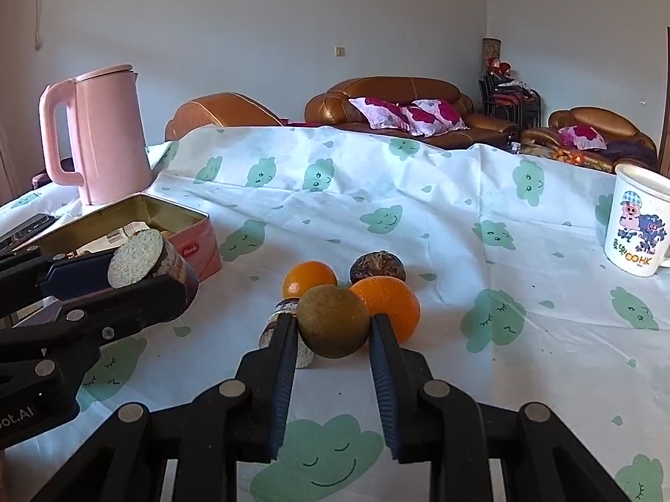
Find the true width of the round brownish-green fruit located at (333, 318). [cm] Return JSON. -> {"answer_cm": 2.6}
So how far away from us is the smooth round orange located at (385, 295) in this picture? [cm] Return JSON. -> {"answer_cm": 18.6}
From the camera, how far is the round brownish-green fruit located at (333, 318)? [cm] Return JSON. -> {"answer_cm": 10.9}
